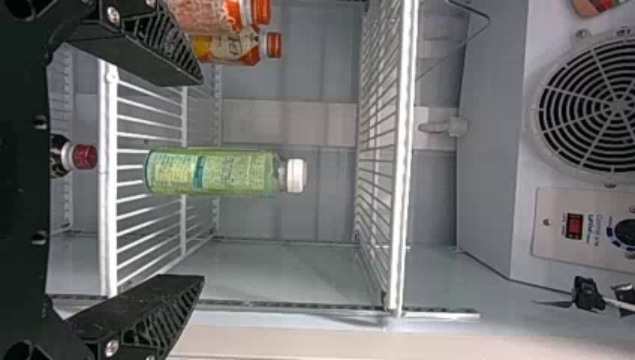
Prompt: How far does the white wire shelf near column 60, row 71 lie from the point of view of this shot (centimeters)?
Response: Approx. 61.9 cm.

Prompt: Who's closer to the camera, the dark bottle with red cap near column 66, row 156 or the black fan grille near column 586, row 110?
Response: The black fan grille.

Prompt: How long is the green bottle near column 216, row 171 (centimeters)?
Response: Approx. 18.0 cm.

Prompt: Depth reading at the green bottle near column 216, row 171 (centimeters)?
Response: Approx. 36.6 cm.

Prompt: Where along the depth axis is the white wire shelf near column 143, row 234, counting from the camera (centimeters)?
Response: Approx. 63.1 cm.

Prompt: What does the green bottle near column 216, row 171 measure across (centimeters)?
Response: Approx. 5.5 cm.

